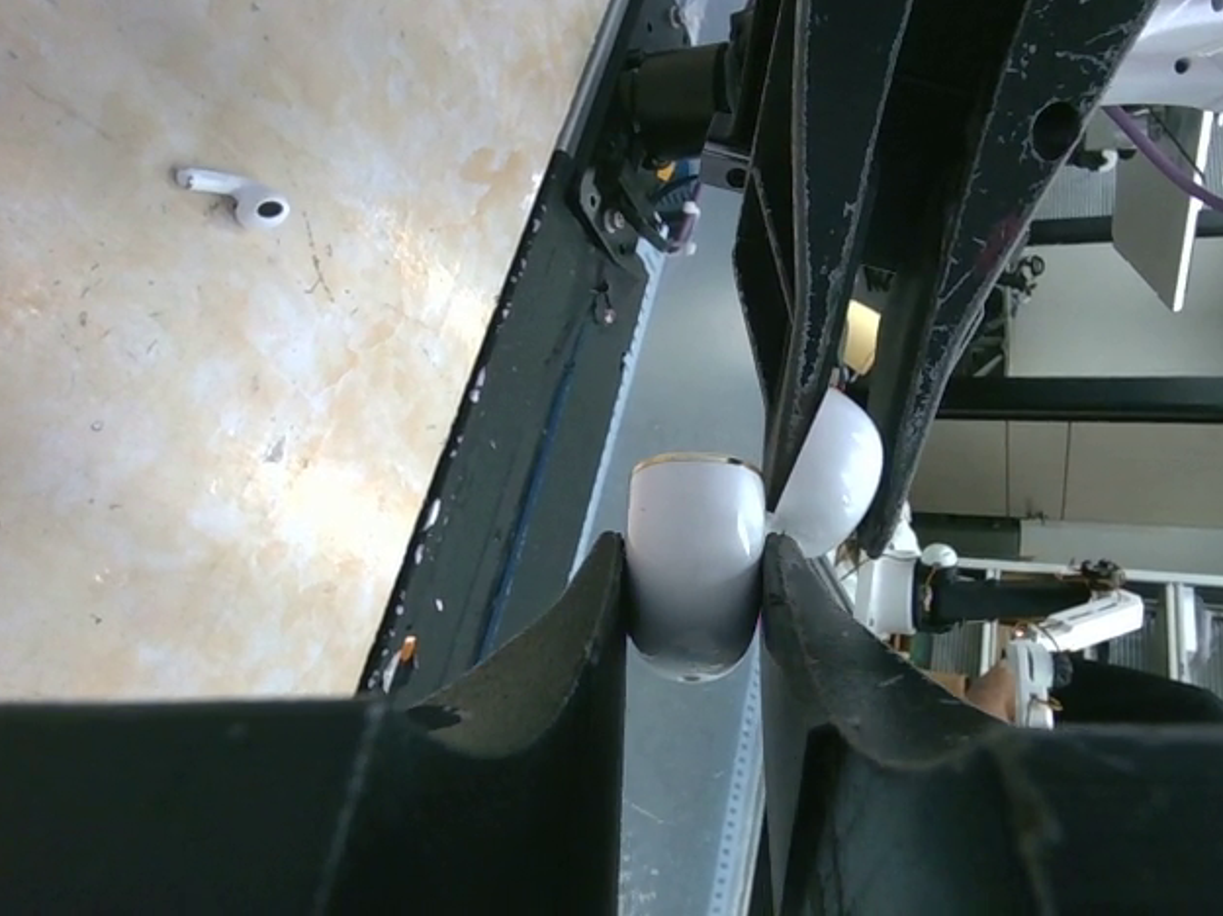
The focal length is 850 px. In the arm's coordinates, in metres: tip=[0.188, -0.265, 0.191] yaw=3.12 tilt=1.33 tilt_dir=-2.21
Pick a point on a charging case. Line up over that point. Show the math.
Charging case: at (693, 535)
Going straight down, the gripper lands at: (65, 529)
Error right in the image ~ -0.021 m (measured in the arm's xy plane; from this camera angle, the point appears right of the landing spot)
Error up in the image ~ 0.006 m
Image right, in the arm's axes = (cos(yaw), sin(yaw)) = (cos(3.12), sin(3.12)) = (-1.000, 0.022)
Image up, in the arm's axes = (-sin(yaw), cos(yaw)) = (-0.022, -1.000)
Move = error right * image right + error up * image up = -0.021 * (-1.000, 0.022) + 0.006 * (-0.022, -1.000) = (0.021, -0.006) m
Goal = tip + move = (0.188, -0.265) + (0.021, -0.006) = (0.209, -0.271) m
Length of the move = sqrt(0.021**2 + (-0.006)**2) = 0.022 m
Lined up already (within 0.02 m)? 0.022 >= 0.02, so no
